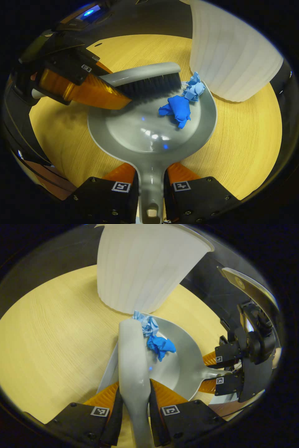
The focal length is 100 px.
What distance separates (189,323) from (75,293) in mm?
430

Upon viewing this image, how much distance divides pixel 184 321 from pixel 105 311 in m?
0.274

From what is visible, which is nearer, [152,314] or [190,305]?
[152,314]

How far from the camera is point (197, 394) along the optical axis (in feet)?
0.778

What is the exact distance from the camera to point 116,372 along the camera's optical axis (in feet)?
0.569

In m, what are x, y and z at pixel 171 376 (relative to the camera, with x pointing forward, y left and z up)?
(0.228, -0.060, -0.112)

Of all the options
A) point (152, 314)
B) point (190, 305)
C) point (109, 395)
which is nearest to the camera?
point (109, 395)

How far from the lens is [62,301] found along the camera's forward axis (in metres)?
0.206

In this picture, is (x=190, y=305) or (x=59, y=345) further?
(x=190, y=305)

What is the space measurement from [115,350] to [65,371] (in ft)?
0.426

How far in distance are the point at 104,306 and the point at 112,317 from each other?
0.174 feet

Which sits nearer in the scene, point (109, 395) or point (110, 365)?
point (109, 395)

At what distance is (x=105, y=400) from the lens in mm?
76

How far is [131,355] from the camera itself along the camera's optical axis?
0.382 ft

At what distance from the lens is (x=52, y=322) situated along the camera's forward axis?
170 mm

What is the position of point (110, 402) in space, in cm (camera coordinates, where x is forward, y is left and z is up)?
(7.4, 3.6, -7.8)

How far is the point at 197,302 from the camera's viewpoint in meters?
0.478

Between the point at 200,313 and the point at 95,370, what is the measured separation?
49.7 cm

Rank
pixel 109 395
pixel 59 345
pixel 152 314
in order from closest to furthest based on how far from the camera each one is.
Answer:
pixel 109 395, pixel 59 345, pixel 152 314

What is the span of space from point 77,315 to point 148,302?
19.6 cm

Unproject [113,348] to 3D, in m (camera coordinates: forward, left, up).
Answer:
(0.213, 0.082, -0.032)

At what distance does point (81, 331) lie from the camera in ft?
0.651

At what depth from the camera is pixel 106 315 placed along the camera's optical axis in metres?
0.245
